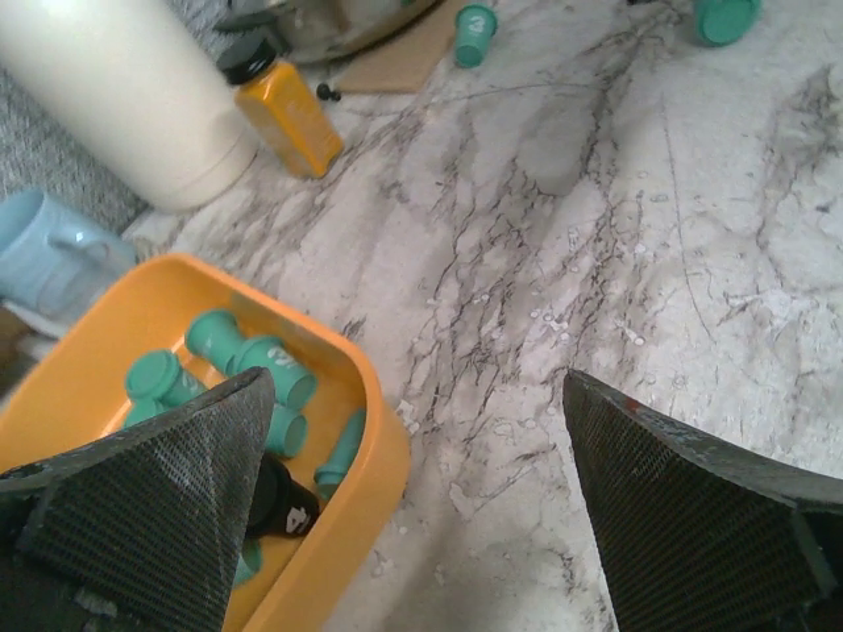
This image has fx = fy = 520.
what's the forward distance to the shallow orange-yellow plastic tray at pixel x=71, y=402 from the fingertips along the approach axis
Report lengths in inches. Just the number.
3.4
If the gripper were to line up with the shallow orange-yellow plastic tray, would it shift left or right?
left
